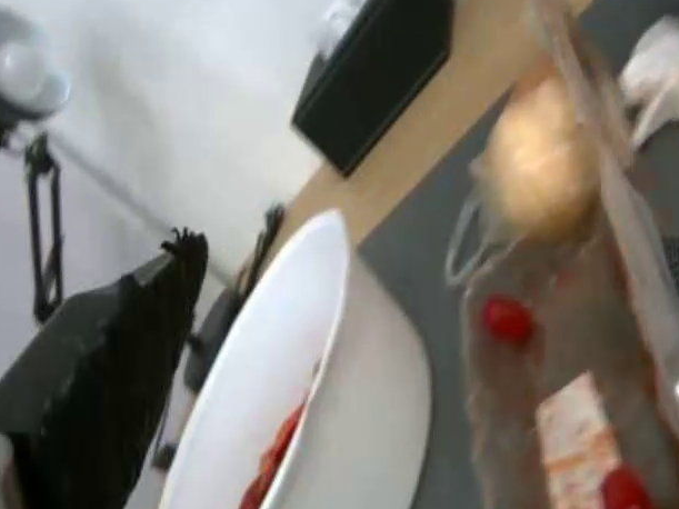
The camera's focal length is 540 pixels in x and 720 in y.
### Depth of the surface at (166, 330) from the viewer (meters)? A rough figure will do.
0.11

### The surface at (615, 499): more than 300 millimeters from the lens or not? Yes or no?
no

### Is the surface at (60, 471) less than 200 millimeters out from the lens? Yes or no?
yes

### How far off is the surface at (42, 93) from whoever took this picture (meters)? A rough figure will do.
0.77

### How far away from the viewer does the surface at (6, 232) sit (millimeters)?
1047

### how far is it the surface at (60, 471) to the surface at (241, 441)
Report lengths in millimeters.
398

